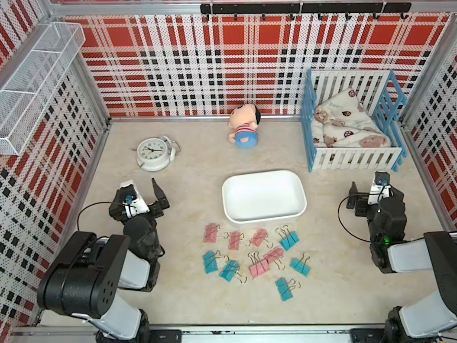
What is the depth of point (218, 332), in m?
0.779
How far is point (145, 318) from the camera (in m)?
0.686
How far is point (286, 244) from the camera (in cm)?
90.6
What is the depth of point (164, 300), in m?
0.827
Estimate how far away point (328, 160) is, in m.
1.047
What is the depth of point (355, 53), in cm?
107.6
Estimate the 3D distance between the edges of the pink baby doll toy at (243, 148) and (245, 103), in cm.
16.6
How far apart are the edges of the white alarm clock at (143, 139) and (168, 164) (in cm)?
12.6
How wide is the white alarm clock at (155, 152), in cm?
14.4
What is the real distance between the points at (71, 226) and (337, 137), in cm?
92.4
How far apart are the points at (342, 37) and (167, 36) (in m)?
0.563
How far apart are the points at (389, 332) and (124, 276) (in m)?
0.557
